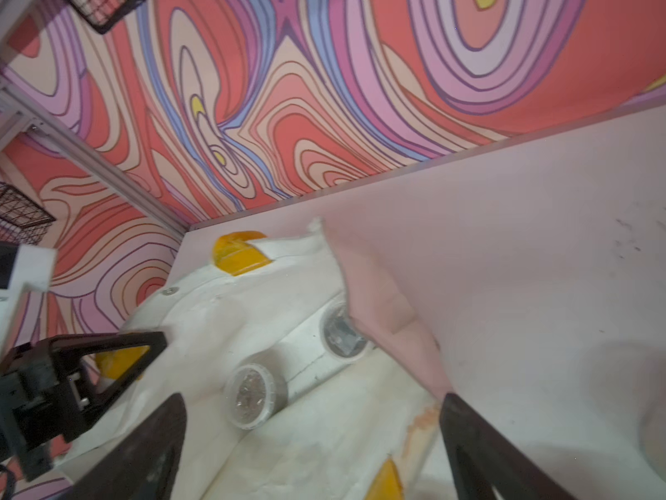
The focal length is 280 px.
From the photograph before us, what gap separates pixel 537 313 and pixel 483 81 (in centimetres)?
31.0

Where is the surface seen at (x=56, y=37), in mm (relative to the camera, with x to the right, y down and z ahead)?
(-445, -319, 416)

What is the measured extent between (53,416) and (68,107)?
58.9 centimetres

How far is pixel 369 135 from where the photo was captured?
1.672ft

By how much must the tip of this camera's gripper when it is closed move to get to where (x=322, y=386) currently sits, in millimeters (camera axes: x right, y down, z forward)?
(-8, 111, 259)

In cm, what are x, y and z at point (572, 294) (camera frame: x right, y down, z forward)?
(26.0, 4.6, 32.6)

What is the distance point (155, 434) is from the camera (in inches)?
2.81

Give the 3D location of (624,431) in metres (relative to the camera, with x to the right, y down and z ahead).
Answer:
(0.250, 0.146, 0.262)

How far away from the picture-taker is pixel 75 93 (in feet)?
1.606

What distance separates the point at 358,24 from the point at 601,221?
1.236ft

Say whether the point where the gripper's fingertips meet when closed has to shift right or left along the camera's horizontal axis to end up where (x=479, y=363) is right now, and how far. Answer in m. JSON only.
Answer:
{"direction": "right", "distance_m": 0.170}

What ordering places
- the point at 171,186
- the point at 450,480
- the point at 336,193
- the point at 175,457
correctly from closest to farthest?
the point at 175,457
the point at 450,480
the point at 336,193
the point at 171,186

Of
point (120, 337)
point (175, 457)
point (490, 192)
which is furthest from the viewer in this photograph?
point (490, 192)

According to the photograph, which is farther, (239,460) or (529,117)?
(529,117)

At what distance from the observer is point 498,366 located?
0.319m

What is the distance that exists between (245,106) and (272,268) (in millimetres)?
362

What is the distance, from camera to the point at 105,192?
624 mm

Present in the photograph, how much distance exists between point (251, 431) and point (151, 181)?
59.3cm

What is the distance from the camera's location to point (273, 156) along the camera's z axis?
566 millimetres

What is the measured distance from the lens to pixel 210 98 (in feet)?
1.569

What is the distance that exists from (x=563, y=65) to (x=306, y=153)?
39.7 centimetres

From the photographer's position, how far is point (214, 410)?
320 millimetres

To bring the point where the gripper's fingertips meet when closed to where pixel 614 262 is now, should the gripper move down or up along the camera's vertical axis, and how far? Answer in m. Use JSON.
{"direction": "up", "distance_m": 0.038}

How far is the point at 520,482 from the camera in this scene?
0.066 m

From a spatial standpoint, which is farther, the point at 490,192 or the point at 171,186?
the point at 171,186

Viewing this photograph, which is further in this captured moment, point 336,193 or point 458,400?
point 336,193

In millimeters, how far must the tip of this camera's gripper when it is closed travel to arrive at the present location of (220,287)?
208
